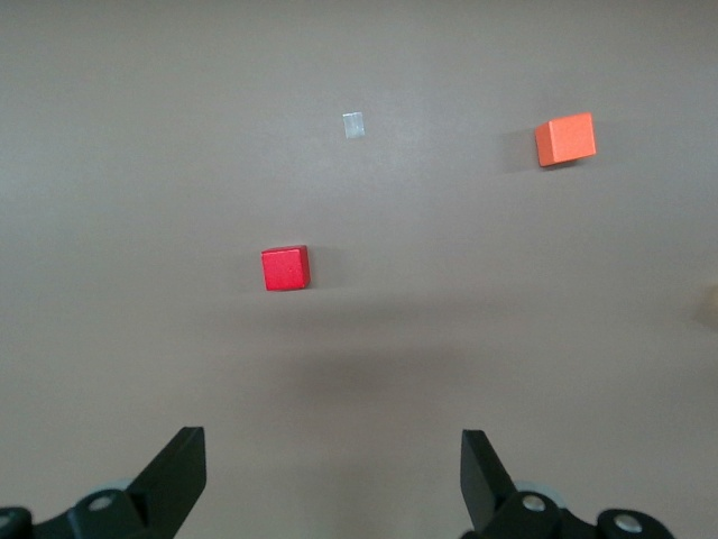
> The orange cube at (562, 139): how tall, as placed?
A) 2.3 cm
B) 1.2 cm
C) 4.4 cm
C)
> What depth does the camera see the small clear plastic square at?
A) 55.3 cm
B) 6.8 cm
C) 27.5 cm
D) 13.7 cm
A)
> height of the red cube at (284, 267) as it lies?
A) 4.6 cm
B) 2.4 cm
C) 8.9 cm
A)
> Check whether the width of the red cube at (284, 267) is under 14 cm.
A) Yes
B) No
A)
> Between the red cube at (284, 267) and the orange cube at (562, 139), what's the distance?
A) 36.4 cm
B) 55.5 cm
A)
